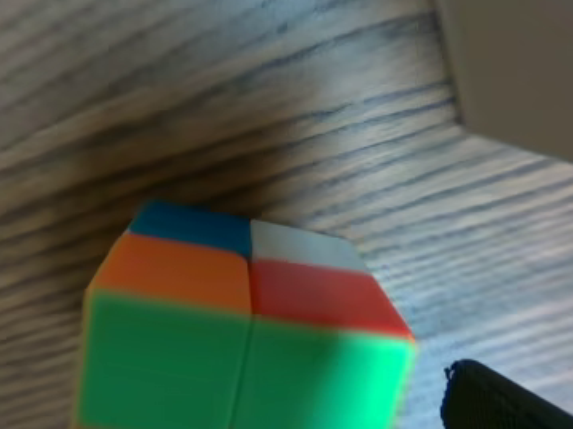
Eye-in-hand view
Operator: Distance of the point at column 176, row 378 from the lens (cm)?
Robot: Around 7.7 cm.
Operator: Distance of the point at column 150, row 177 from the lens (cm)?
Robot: Around 11.9 cm.
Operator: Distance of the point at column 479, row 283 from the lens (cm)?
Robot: Around 13.3 cm.
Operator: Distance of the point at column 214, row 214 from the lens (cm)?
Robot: Around 12.1 cm.
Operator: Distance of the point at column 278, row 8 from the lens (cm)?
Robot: Around 11.1 cm.
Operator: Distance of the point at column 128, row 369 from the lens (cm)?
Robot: Around 7.6 cm.
